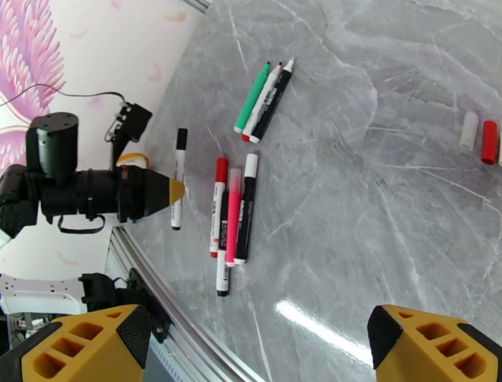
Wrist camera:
Q: Suppose a radar at the camera lens pinged once. Would the echo off the metal rail seen at (188,327) arrive after the echo off the white cap seen at (468,130)?
A: yes
Q: In a mirrored copy of this image, which would be further right, the metal rail seen at (188,327) or the white cap seen at (468,130)?
A: the metal rail
Q: If I widen the canvas only on the side opposite where the white cap seen at (468,130) lies relative to the gripper, do I extend the right or left edge?
A: left
